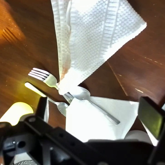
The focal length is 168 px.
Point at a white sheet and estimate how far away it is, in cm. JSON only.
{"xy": [93, 121], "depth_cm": 41.5}
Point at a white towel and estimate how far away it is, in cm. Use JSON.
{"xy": [95, 43], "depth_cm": 28.8}
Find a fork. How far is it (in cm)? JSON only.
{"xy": [50, 80], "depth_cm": 36.5}
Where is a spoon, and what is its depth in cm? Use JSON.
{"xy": [80, 93], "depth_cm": 37.3}
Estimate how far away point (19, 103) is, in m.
0.41
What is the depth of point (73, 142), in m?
0.09
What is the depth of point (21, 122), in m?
0.12
